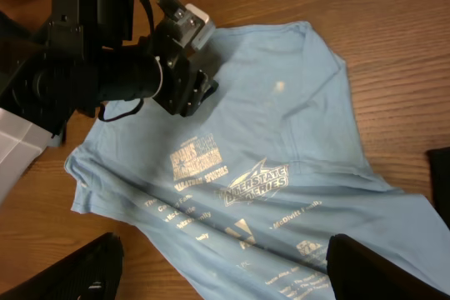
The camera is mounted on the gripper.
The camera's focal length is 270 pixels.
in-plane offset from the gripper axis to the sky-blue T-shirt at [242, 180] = 25 mm to the right / 147 mm down
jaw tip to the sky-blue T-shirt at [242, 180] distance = 325 mm
